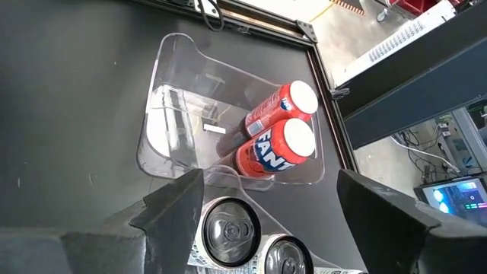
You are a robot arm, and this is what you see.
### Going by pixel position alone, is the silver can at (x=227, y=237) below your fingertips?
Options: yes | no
yes

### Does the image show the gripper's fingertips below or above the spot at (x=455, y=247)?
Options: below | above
above

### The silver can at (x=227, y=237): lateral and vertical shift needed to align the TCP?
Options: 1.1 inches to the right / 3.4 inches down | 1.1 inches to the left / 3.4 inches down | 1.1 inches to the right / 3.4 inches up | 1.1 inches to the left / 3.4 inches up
1.1 inches to the left / 3.4 inches down

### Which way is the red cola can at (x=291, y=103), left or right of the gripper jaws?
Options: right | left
right

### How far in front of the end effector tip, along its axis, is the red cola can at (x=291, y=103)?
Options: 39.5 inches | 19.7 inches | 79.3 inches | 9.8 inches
9.8 inches

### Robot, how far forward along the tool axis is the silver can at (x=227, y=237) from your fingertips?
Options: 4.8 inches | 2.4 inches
2.4 inches

